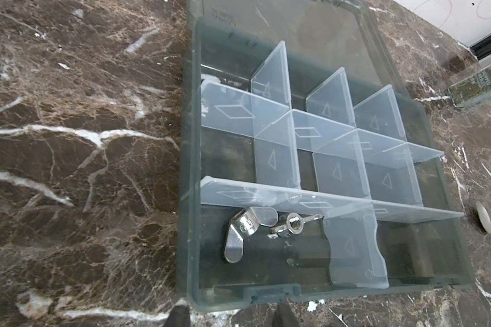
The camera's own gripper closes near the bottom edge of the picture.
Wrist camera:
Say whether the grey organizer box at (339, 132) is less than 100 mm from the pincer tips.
No

